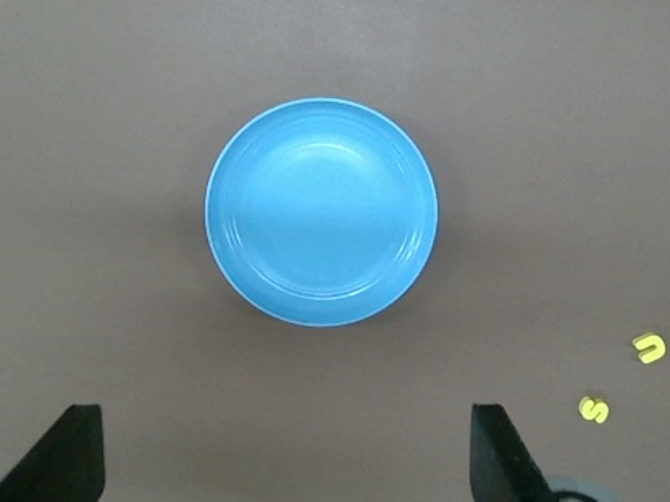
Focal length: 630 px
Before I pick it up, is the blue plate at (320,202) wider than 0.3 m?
No.
